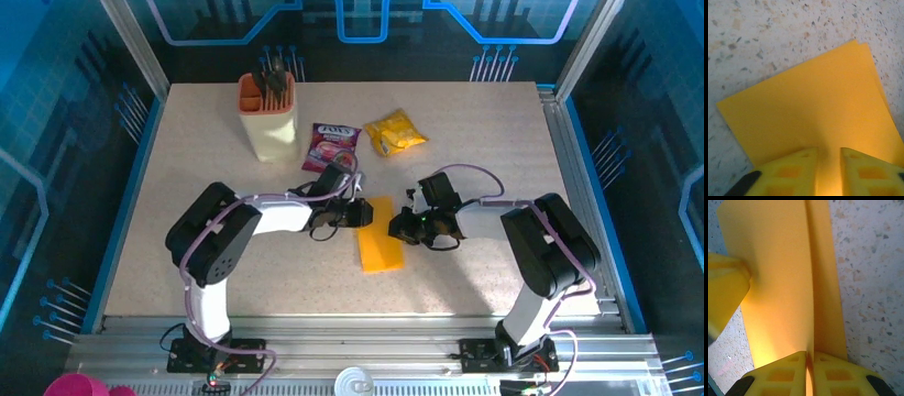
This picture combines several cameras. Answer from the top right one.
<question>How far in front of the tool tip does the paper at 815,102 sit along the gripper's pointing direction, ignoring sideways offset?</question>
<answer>16mm</answer>
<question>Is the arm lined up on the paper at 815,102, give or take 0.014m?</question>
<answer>no</answer>
